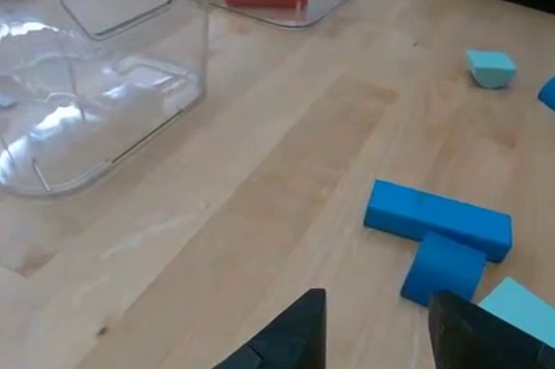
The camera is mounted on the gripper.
> Determine the physical width of the light-blue cube near (x=489, y=65). Measure in centimeters. Leave out the unit.
3.7
> How far into the scene is the light-blue cube near (x=489, y=65), counting from the camera? Measure in centimeters. Leave out the unit.
34.6
> Tell me the distance between the teal block near (x=511, y=301) and the light-blue cube near (x=489, y=65). Measure in centimeters. Leave out the unit.
23.4
> What distance is the teal block near (x=511, y=301) from the camera at? Measure in centimeters. Leave out the unit.
18.8
> What's the range from the camera to the blue block near (x=409, y=212)? Measure in centimeters. Leave out the unit.
22.3
